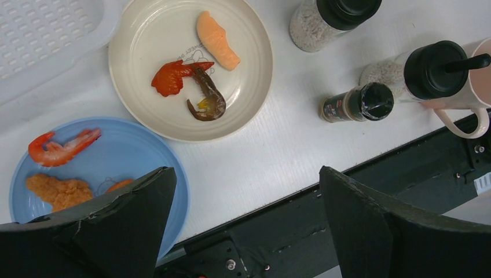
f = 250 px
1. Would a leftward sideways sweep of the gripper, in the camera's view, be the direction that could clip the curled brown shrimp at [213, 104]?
yes
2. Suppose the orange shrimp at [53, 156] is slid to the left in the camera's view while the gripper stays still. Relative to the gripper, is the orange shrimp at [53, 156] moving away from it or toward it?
away from it
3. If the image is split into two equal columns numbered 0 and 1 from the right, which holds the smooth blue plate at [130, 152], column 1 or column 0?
column 1
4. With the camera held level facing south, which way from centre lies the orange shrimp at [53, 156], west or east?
east
